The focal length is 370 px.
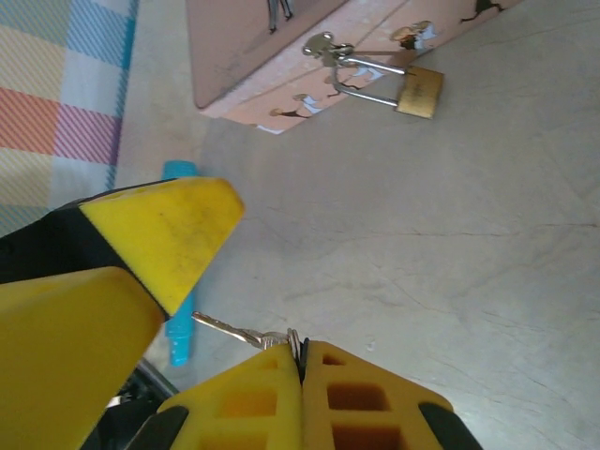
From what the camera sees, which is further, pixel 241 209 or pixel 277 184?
pixel 277 184

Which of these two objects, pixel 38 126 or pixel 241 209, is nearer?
pixel 241 209

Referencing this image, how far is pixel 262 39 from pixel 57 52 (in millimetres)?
516

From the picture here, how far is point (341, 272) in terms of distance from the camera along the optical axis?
299 millimetres

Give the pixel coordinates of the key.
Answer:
(234, 329)

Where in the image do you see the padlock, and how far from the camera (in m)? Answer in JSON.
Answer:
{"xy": [420, 90], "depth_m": 0.242}

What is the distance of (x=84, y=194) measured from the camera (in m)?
0.653

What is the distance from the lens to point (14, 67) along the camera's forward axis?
551 millimetres

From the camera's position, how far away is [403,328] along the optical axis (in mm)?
260

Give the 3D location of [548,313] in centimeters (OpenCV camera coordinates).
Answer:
(14.1, 4.9, 20.3)

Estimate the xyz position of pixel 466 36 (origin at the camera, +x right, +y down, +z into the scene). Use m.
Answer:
(0.113, -0.126, 0.241)

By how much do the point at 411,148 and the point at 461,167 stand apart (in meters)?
0.039

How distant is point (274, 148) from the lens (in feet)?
1.175

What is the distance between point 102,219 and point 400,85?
0.223 m

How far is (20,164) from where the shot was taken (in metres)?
0.577

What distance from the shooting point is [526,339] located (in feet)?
0.687

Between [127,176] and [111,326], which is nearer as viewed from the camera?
[111,326]

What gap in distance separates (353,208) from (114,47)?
23.16 inches

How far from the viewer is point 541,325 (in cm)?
20.5
